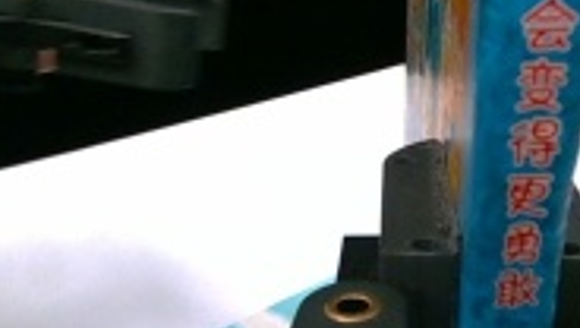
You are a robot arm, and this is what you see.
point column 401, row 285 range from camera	7.8 centimeters
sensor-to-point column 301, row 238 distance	38.7 centimeters
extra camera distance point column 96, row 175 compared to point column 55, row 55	23.3 centimeters
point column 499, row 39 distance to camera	5.4 centimeters
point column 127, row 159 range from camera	45.6 centimeters
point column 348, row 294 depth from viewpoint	7.6 centimeters
